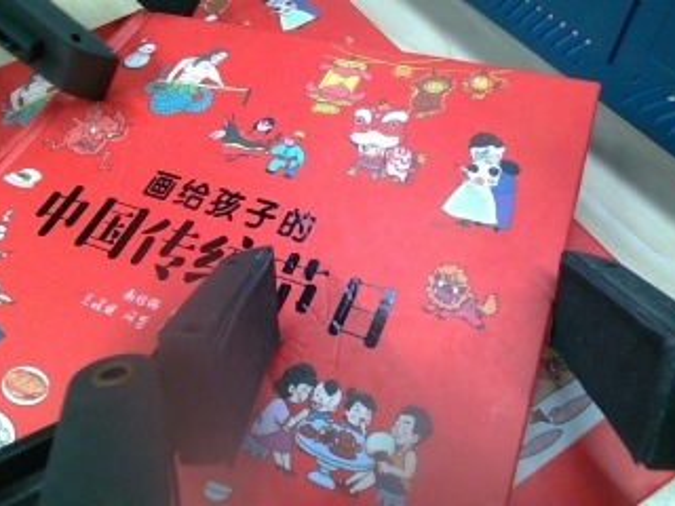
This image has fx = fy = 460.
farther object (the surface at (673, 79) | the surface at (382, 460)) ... surface at (673, 79)
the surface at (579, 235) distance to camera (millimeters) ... 136
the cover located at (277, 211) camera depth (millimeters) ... 110
